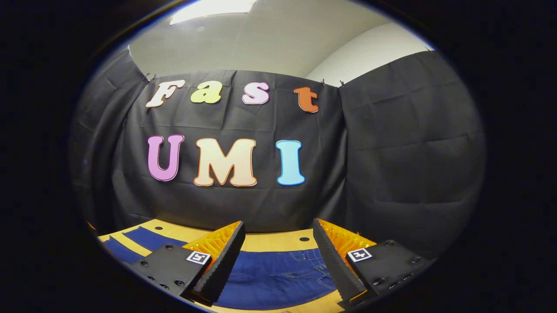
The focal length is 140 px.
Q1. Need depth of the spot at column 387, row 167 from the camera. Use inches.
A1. I'd estimate 25.8 in.

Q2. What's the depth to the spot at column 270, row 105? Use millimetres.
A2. It's about 805 mm away.

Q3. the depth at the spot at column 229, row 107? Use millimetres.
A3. That's 737 mm.

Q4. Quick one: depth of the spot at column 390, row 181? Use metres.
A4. Approximately 0.624 m.

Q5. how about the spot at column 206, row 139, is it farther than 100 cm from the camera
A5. No

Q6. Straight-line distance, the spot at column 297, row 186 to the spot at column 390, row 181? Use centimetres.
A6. Roughly 57.8 cm in a straight line.

